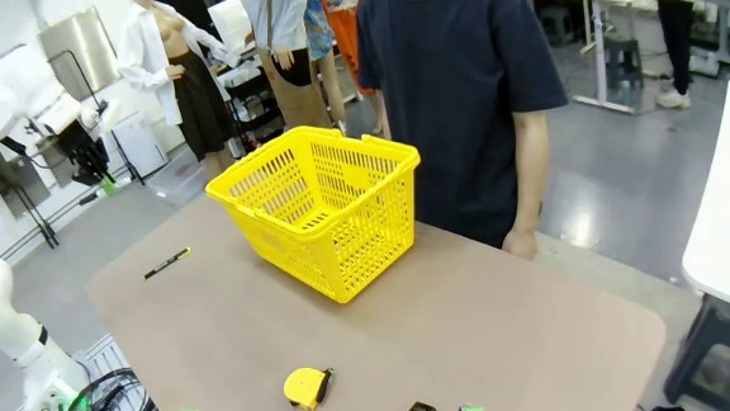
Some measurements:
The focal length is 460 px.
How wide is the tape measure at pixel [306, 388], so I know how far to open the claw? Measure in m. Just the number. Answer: 0.064
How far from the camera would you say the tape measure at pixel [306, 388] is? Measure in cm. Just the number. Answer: 64.4
